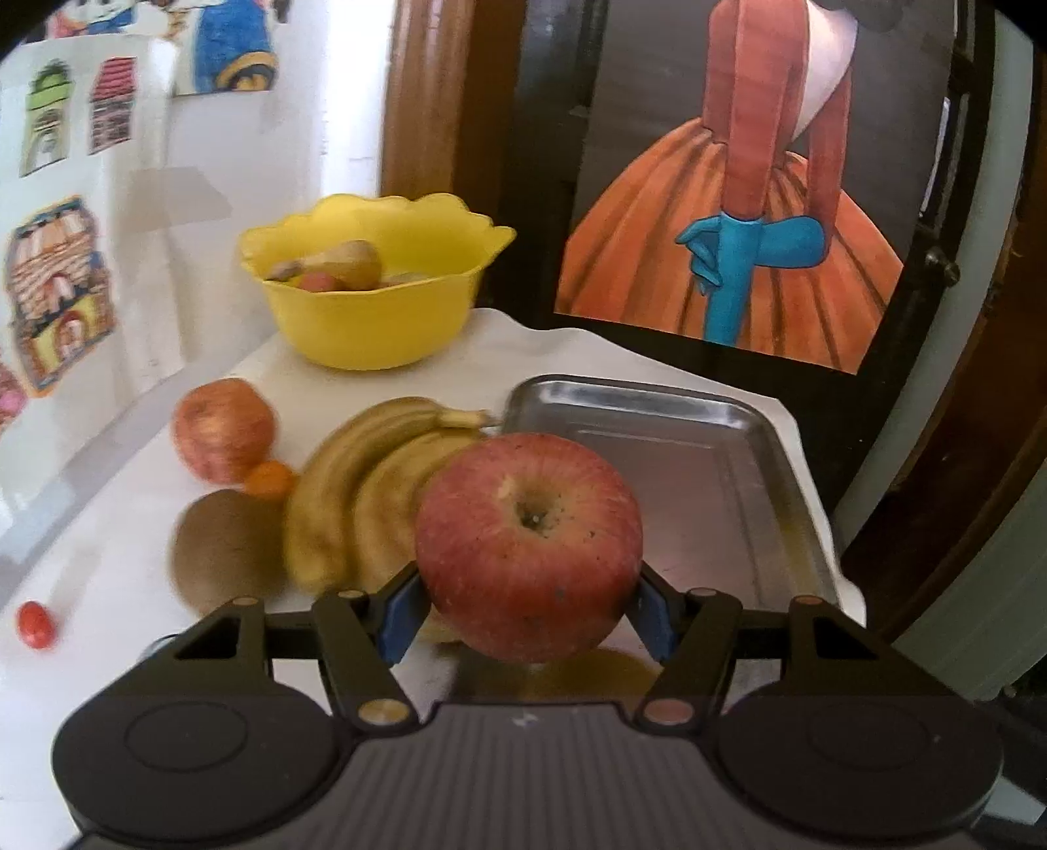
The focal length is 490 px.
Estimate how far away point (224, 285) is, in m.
0.326
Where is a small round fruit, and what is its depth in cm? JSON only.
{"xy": [223, 426], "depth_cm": 22.2}
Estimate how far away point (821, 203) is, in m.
0.572
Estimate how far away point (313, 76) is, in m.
0.319
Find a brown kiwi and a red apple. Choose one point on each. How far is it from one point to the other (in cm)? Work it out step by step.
Brown kiwi: at (227, 547), depth ≈ 17.7 cm
Red apple: at (529, 535), depth ≈ 11.4 cm
Difference in the image plane ≈ 13.1 cm
Depth difference = 17.7 - 11.4 = 6.3 cm
Straight-line distance = sqrt(difference in the image plane^2 + depth difference^2) = sqrt(13.1^2 + 6.3^2) = 14.5 cm
